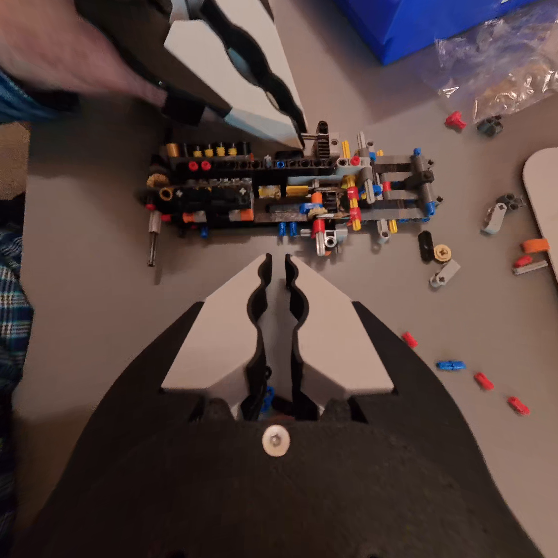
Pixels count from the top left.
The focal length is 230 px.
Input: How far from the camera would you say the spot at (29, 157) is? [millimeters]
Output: Roughly 192 millimeters.
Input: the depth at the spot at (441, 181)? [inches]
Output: Maybe 7.4 inches.
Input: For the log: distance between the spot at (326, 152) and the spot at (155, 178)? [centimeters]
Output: I'd say 12.0 centimeters.
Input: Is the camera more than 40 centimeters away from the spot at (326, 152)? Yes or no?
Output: no
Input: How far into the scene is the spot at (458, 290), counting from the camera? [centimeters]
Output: It's about 16.9 centimeters away.
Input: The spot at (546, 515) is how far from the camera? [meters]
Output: Roughly 0.139 meters from the viewpoint.
